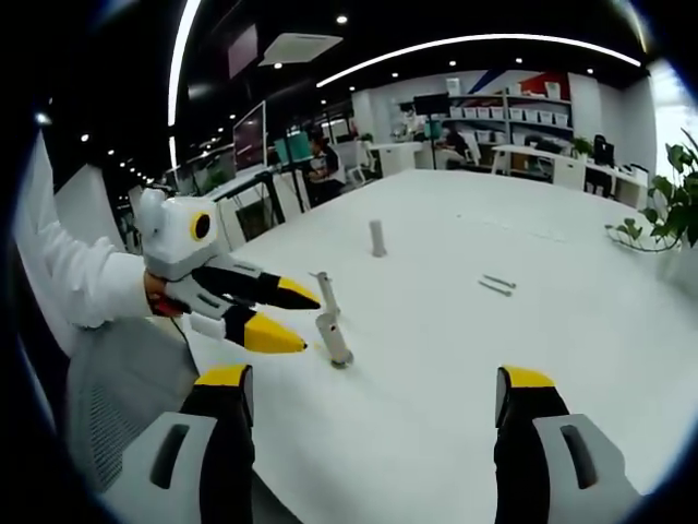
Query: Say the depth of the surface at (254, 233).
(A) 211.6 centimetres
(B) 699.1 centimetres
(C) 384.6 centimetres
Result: A
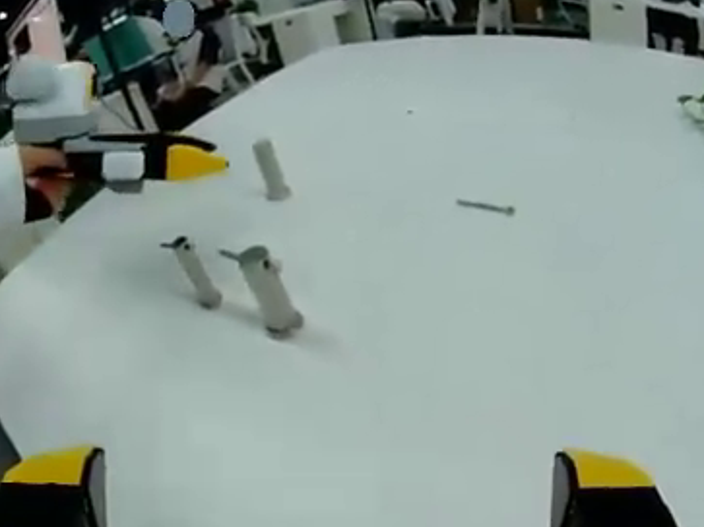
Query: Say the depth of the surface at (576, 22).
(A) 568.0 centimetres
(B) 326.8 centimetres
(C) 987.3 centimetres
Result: B
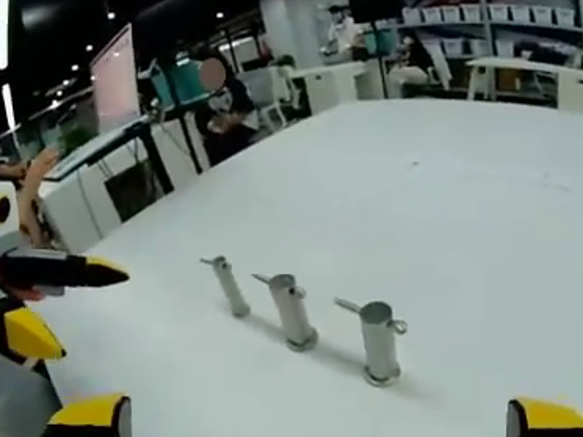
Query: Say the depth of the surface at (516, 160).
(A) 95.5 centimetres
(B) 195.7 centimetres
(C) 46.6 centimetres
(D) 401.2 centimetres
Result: C
